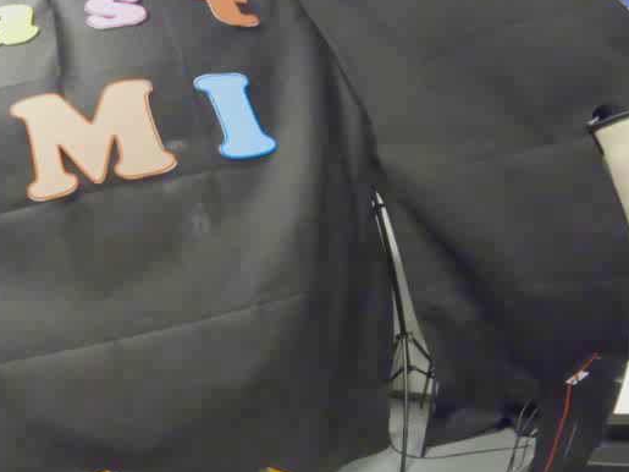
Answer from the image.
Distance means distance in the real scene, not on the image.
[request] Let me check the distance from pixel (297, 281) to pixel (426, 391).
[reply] 66.4 centimetres
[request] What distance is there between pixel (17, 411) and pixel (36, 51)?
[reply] 107.7 centimetres
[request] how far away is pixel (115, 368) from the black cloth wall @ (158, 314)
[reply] 16.2 centimetres
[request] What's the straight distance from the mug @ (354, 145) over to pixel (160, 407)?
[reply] Can't see any mug
